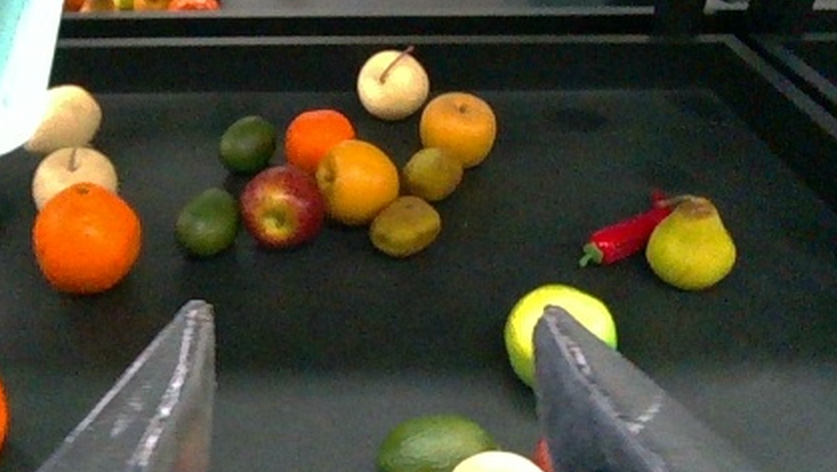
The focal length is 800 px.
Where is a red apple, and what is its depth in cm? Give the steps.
Position in the image: (282, 201)
Opposite edges: (281, 165), (281, 249)
Size in the image = 249 − 165 = 84 px
True size ≈ 8.1 cm
Depth = focal length × true size / size in the image = 800 × 8.1 / 84 = 77.1 cm
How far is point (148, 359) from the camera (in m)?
0.09
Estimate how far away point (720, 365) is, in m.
0.65
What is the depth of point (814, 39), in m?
1.08
